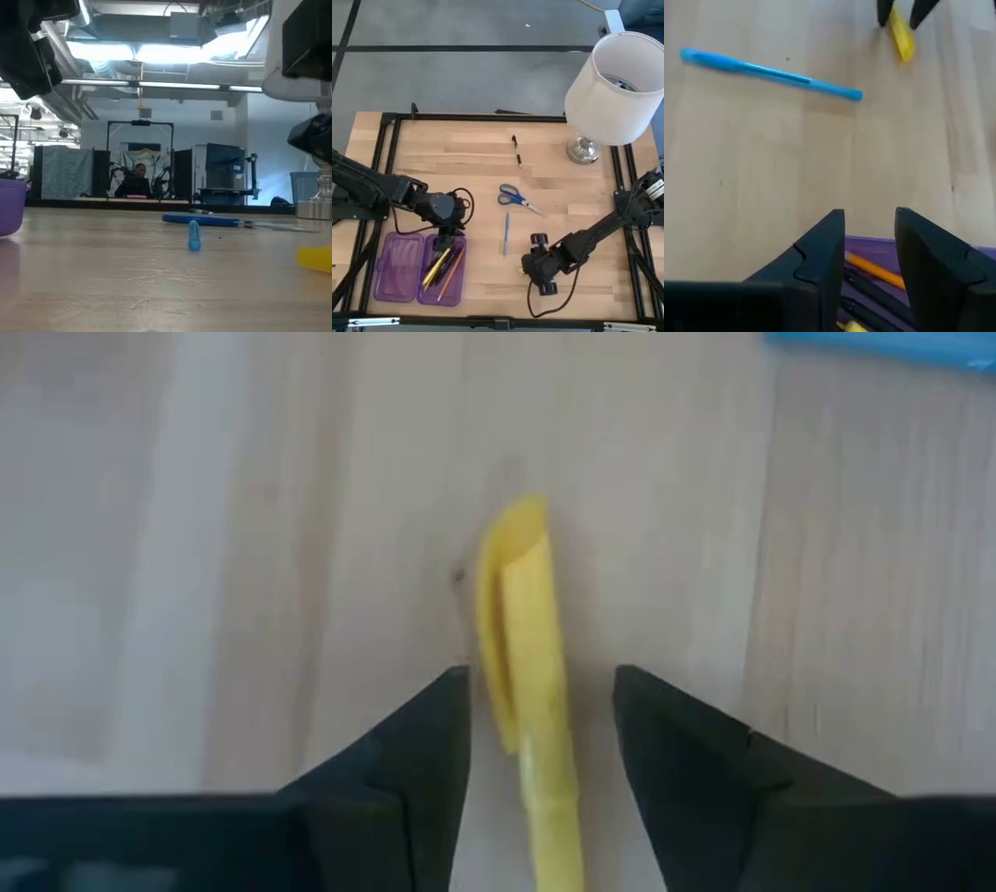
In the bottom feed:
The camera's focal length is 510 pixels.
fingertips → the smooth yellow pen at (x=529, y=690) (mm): 8
